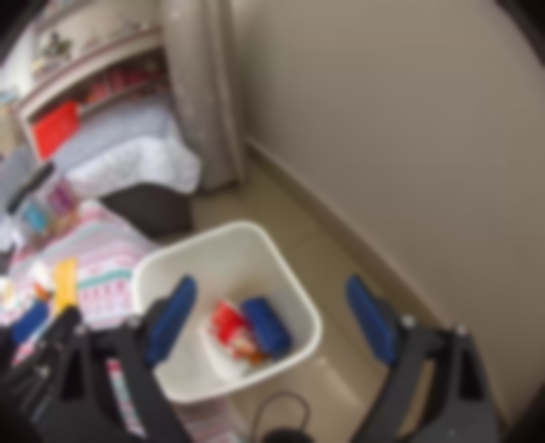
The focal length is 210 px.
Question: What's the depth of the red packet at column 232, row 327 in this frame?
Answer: It's roughly 16.1 inches from the lens.

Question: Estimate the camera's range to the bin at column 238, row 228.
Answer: Approximately 13.1 inches.

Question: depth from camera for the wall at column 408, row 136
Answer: 12.1 inches, roughly.

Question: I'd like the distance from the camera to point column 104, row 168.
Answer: Approximately 14.8 inches.

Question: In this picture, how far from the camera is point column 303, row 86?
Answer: Roughly 19.0 inches from the viewpoint.

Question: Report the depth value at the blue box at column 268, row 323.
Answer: 15.1 inches, roughly.

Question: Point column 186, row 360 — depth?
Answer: Close to 11.8 inches.

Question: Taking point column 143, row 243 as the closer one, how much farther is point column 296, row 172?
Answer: Just about 13.7 inches.

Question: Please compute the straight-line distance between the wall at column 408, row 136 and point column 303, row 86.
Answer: My estimate is 12.7 inches.

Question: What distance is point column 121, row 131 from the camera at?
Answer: I'd estimate 15.2 inches.

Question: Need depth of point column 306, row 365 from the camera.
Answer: Somewhere near 15.7 inches.

